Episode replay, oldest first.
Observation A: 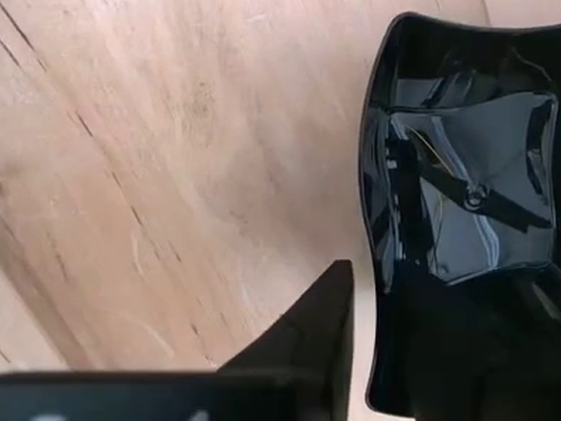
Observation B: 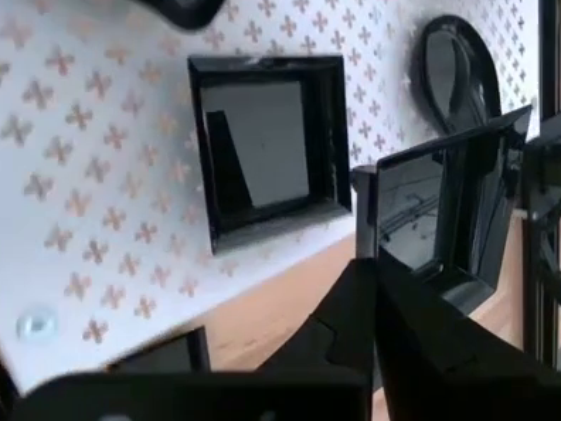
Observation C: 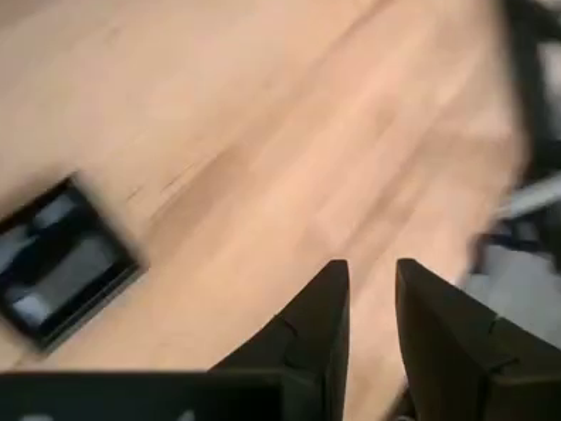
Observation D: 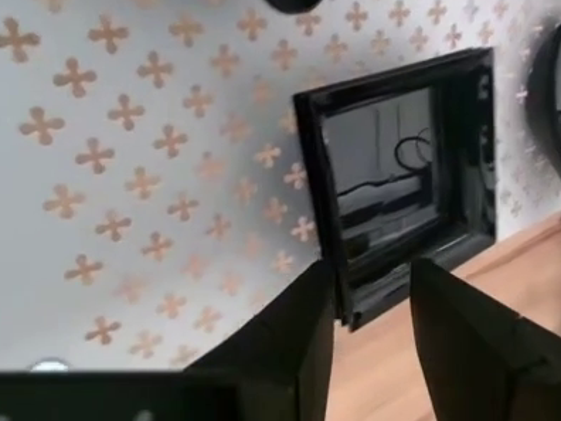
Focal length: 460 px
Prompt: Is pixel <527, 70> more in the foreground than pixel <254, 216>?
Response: no

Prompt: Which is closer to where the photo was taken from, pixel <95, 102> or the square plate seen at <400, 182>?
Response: pixel <95, 102>

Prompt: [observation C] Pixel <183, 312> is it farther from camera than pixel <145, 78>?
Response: yes

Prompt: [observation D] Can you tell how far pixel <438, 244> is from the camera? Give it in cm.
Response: 14.5 cm

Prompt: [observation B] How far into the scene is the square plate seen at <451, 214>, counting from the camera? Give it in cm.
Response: 12.8 cm

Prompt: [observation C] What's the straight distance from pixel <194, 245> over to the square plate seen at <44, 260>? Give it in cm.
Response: 8.1 cm

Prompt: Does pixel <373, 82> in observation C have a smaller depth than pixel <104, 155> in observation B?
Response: no

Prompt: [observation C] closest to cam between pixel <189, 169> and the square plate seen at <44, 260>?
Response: the square plate seen at <44, 260>

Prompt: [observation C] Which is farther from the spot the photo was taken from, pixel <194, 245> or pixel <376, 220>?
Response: pixel <376, 220>

